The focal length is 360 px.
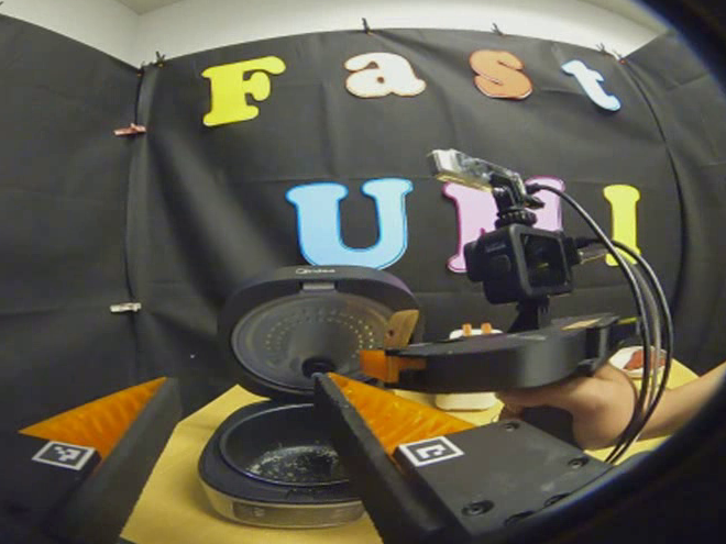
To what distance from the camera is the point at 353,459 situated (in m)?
0.102

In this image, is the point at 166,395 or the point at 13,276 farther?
the point at 13,276

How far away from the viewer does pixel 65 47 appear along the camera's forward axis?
549mm

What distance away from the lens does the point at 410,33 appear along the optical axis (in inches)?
34.87

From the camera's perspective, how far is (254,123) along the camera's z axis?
92.4 centimetres

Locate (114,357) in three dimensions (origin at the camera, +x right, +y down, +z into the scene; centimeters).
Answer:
(-74.7, 33.6, 87.0)

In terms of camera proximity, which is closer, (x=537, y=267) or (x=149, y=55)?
(x=537, y=267)

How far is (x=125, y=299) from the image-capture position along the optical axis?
3.013ft

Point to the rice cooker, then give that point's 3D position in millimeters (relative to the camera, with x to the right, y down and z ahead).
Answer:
(284, 484), at (-55, 244, 289)

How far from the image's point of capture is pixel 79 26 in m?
0.747

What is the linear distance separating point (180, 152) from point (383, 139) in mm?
622

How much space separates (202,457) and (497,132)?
1.057 metres

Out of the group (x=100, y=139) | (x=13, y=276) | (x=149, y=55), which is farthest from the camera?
(x=149, y=55)

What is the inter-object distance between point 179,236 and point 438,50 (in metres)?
1.071

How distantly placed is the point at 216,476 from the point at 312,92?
1058 millimetres

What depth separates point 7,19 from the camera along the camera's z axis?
0.304m

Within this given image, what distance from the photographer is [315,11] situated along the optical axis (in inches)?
39.75

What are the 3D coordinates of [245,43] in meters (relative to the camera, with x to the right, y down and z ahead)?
(-0.328, -0.886, 0.909)
